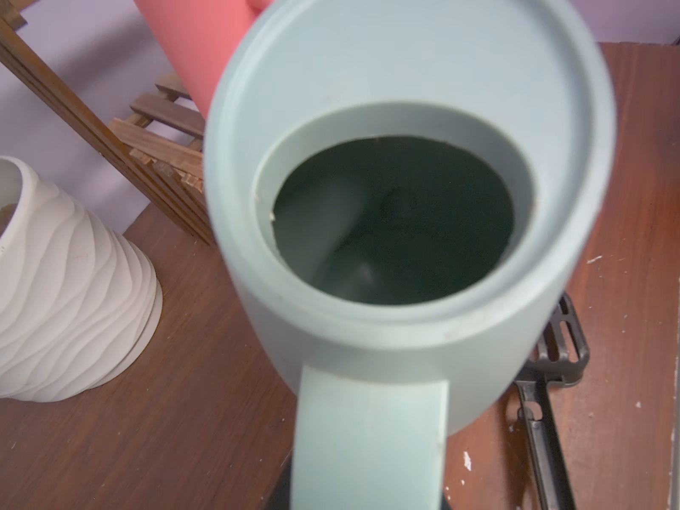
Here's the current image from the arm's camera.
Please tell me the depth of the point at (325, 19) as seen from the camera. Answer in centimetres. About 7 cm.
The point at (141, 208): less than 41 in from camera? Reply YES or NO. YES
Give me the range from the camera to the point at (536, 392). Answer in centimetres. About 24 cm from the camera.
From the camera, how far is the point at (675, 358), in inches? I'd estimate 9 in.
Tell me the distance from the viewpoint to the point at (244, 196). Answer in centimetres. The depth is 6 cm.
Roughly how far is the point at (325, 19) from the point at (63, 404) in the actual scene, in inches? Estimated: 20 in.
